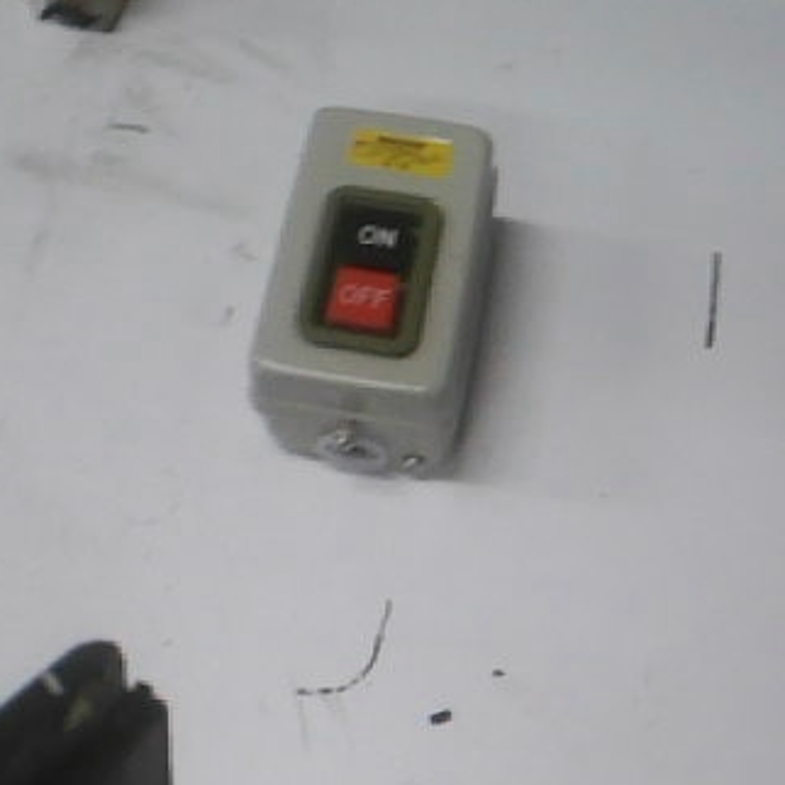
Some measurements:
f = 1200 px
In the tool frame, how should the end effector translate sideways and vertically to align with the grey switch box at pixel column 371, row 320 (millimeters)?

It's 35 millimeters to the left and 25 millimeters down in the gripper's frame.

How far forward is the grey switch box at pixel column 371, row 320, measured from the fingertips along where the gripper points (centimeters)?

About 21.1 centimeters.

